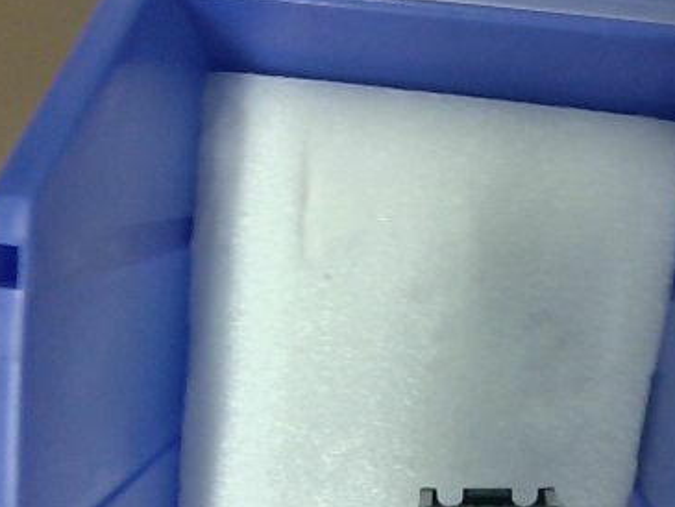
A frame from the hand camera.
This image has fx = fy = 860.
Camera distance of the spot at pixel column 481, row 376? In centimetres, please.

30.4cm

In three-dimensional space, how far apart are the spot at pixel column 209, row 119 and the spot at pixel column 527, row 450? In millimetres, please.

165mm

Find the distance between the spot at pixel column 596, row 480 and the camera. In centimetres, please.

30.1cm

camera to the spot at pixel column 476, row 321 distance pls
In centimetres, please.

30.3cm

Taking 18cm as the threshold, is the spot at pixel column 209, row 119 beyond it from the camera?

yes

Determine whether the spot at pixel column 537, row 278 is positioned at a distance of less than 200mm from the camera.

no

